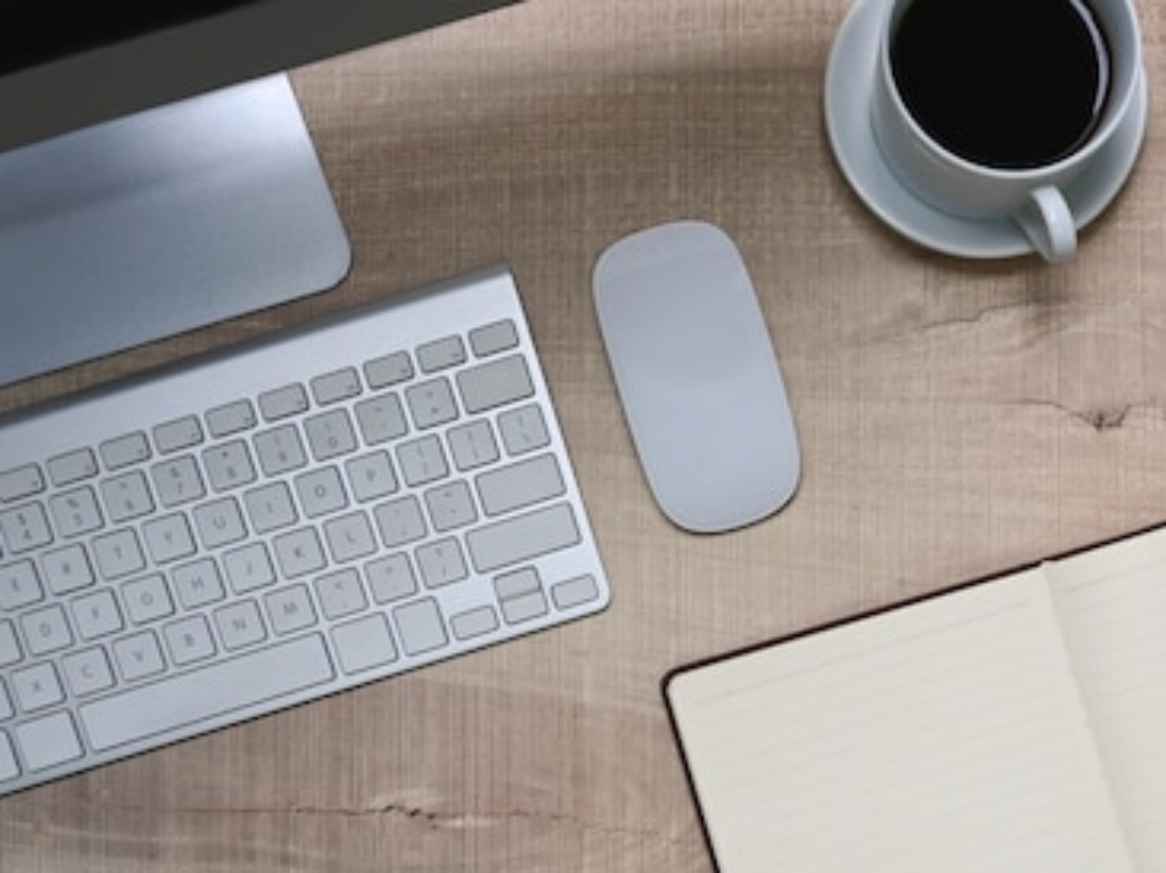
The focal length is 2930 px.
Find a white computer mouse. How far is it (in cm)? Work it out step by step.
Position in the image: (699, 377)
Endpoints: (654, 227), (743, 524)
Size in the image = sqrt((743 - 654)^2 + (524 - 227)^2) = 310 px
True size ≈ 11.2 cm
Depth = focal length * true size / size in the image = 2930 * 11.2 / 310 = 105.9 cm
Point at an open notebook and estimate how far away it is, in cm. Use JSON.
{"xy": [1113, 849], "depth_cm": 106.3}
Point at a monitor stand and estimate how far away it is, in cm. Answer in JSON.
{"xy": [97, 243], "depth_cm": 105.2}
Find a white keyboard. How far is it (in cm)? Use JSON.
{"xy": [186, 546], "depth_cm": 104.3}
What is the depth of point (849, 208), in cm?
107.5
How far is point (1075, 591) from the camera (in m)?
1.069
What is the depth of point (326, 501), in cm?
104.6
